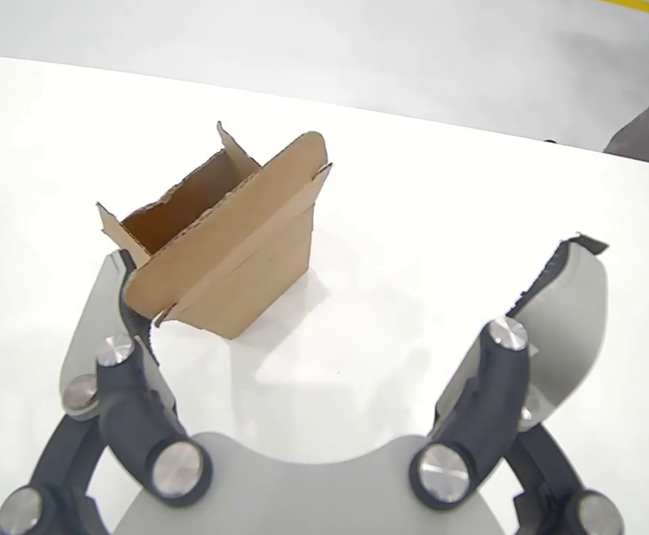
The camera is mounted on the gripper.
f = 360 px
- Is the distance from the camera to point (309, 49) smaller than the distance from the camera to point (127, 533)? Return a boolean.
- False
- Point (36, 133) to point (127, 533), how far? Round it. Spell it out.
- Fifteen inches
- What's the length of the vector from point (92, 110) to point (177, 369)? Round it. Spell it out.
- Ten inches
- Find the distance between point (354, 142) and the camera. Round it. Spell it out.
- Twelve inches
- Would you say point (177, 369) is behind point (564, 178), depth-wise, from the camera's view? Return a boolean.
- False
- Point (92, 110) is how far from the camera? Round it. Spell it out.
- Twelve inches
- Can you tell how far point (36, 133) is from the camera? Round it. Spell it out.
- Twelve inches
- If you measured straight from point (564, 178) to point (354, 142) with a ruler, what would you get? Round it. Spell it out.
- Eight inches
